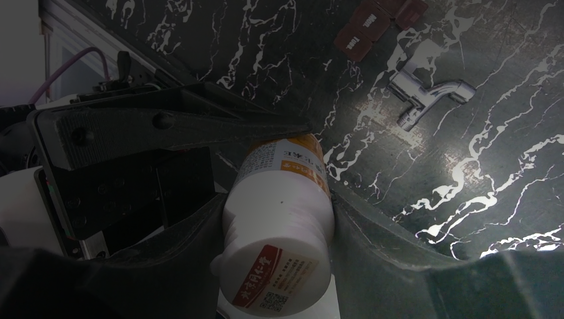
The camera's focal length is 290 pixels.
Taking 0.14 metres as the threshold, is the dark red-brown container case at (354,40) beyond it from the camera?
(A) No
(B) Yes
B
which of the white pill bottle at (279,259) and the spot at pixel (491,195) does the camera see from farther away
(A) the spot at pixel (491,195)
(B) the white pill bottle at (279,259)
A
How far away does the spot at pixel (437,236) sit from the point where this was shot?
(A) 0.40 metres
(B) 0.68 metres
A
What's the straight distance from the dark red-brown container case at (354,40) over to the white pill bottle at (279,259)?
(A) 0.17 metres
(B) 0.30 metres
B
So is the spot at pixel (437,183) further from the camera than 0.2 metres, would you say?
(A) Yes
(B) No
A
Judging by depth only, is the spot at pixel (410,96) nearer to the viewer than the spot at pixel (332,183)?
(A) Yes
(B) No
A
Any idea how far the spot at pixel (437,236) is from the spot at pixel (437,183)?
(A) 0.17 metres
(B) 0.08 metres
B
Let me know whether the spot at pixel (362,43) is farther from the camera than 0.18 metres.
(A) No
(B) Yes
B
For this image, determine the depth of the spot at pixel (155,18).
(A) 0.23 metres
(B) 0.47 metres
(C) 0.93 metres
B
